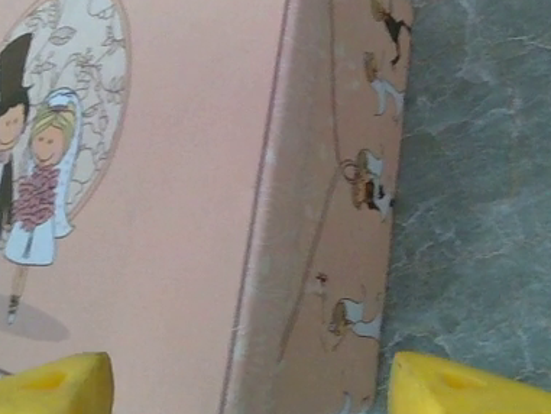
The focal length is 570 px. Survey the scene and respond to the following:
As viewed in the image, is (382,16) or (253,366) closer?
(253,366)

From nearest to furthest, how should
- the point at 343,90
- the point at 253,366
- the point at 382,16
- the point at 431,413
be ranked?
the point at 431,413 < the point at 253,366 < the point at 343,90 < the point at 382,16

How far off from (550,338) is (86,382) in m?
0.155

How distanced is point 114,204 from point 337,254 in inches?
2.97

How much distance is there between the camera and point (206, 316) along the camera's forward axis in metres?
0.157

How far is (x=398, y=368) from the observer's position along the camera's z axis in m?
0.090

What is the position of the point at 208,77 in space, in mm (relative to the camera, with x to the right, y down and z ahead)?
(-21, -40, 174)

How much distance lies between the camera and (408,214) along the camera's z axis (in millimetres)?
219

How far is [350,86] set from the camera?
0.186 meters

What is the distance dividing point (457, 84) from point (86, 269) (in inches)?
6.01

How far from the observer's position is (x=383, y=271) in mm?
214

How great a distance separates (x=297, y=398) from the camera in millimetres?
168

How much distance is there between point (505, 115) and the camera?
20.5cm

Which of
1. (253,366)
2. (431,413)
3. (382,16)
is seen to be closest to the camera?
(431,413)

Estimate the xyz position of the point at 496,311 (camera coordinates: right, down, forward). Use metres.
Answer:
(0.074, 0.035, 0.195)

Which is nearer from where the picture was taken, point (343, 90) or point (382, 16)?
point (343, 90)

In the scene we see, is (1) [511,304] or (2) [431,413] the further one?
(1) [511,304]

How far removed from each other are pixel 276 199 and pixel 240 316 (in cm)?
3.3

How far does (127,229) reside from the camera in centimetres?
18.2

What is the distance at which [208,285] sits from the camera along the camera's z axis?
0.520 ft

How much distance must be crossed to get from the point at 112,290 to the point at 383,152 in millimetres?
108

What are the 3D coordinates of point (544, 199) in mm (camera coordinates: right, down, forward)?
(90, -3, 193)

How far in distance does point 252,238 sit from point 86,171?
0.081 meters
